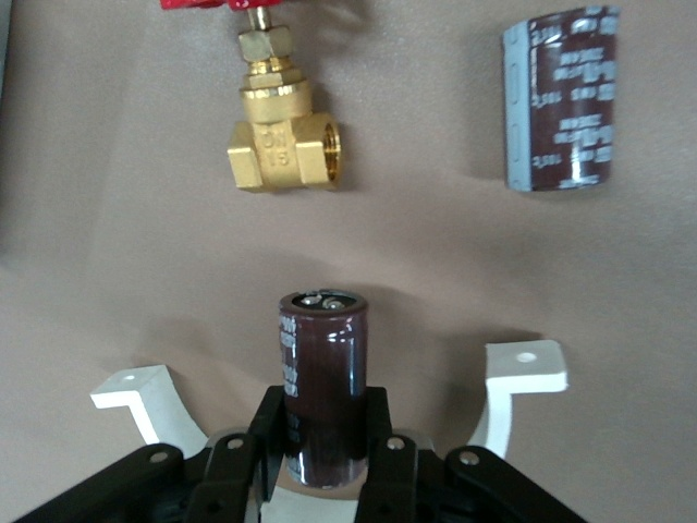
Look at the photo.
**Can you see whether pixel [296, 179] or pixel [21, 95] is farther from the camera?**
pixel [21, 95]

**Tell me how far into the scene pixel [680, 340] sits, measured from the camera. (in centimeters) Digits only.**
15.3

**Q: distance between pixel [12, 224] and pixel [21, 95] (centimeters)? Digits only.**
6.2

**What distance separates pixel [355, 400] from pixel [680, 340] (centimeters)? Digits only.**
12.1

